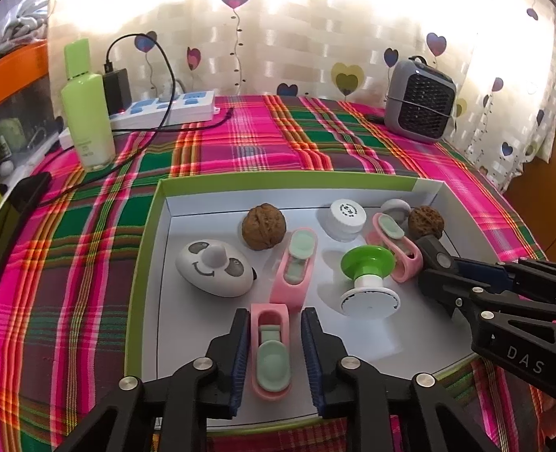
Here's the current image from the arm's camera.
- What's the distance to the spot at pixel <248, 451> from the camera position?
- The camera is 78 millimetres from the spot at pixel <248, 451>.
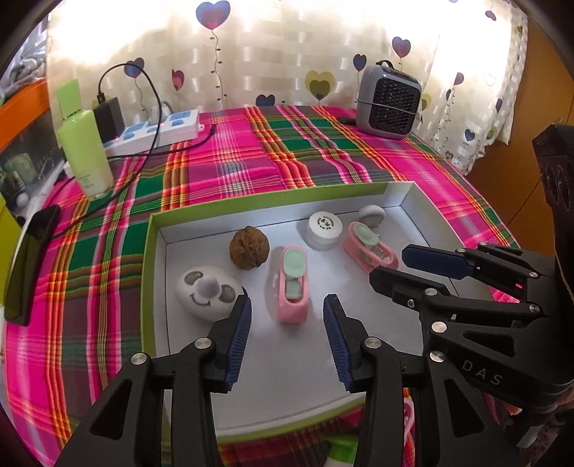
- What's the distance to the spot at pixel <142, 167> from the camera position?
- The camera is 225 millimetres from the spot at pixel <142, 167>.
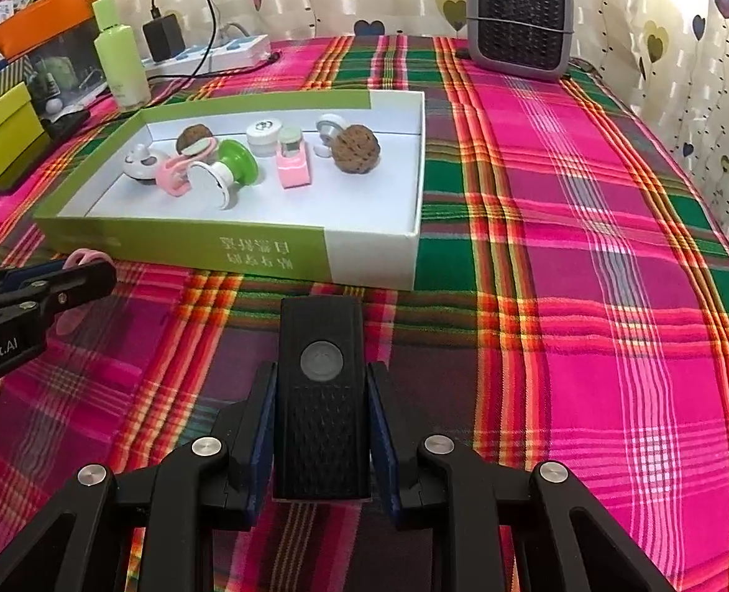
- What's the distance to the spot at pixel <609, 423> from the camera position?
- The camera is 128 millimetres from the spot at pixel <609, 423>.
